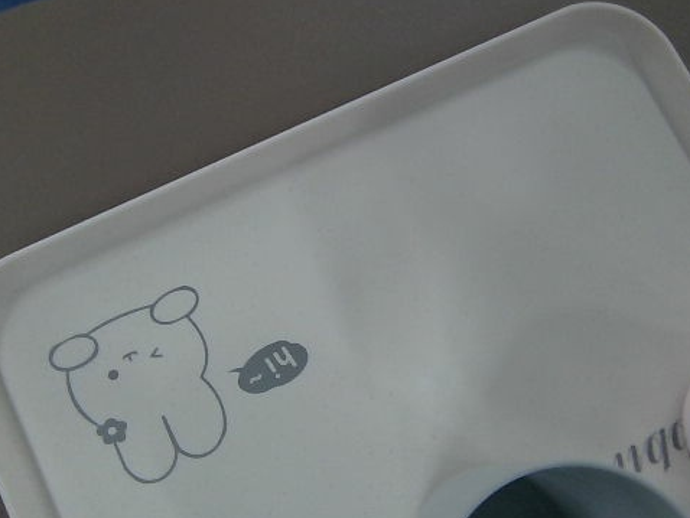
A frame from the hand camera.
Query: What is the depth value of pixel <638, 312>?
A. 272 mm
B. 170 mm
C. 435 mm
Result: A. 272 mm
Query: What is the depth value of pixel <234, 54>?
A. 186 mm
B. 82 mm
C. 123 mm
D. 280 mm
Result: D. 280 mm
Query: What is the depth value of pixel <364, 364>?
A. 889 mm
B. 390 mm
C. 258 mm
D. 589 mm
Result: C. 258 mm
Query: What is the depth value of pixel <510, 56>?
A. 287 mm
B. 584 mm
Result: A. 287 mm
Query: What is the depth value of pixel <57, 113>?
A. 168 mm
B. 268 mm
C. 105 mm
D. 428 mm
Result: B. 268 mm
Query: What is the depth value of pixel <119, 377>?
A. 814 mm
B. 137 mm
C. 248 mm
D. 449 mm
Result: C. 248 mm
